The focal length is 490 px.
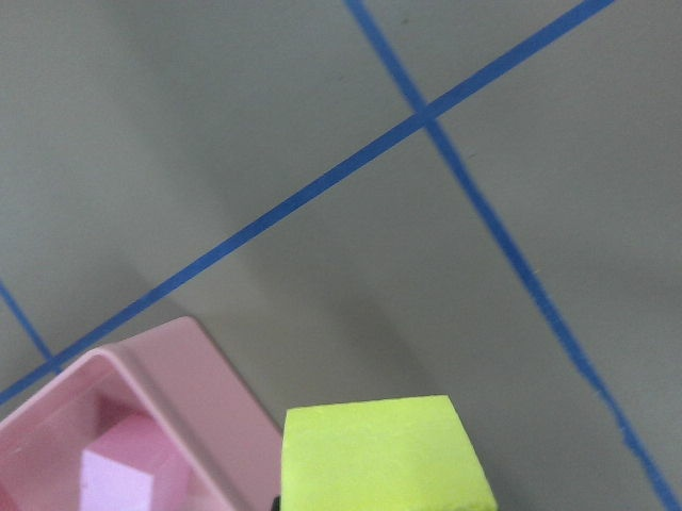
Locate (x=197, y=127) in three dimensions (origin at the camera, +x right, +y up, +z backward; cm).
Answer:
(-10.6, 9.4, -36.4)

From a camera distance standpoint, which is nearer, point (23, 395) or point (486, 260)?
point (486, 260)

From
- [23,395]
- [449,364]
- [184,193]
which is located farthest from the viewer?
[23,395]

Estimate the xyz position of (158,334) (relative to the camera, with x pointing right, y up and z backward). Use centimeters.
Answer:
(-12.7, -5.7, -34.2)

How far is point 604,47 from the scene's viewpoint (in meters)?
0.293

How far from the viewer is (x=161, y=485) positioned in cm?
36.9

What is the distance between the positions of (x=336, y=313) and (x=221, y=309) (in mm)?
94

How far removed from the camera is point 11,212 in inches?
16.48

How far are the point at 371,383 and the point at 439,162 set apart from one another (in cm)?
17.0

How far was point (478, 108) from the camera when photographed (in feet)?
1.037

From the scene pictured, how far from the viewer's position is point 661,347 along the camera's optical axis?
12.50 inches

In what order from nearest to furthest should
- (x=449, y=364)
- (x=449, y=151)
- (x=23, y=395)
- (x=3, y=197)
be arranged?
(x=449, y=151) → (x=449, y=364) → (x=3, y=197) → (x=23, y=395)

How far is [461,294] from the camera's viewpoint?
1.121 feet

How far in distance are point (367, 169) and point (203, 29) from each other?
0.506 ft

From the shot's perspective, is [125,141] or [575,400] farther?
[125,141]

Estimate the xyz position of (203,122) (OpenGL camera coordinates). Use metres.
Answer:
(-0.102, 0.096, -0.362)

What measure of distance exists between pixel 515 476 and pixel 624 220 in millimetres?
196

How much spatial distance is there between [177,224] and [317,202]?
0.115 meters

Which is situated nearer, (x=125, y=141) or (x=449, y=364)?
(x=449, y=364)

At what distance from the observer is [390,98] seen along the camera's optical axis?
1.075 feet

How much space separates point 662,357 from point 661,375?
13 mm

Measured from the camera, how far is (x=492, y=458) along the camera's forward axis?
35.8 centimetres

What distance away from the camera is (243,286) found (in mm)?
381
